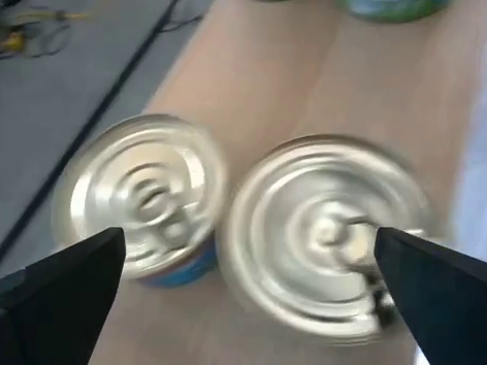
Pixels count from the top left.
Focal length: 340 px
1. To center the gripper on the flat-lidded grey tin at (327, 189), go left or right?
right
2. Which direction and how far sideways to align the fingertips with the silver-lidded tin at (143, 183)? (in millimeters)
left by 46mm
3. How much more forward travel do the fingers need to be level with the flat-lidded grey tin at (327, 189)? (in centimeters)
roughly 2.5cm
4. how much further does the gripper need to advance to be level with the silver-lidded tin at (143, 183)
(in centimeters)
roughly 4.9cm
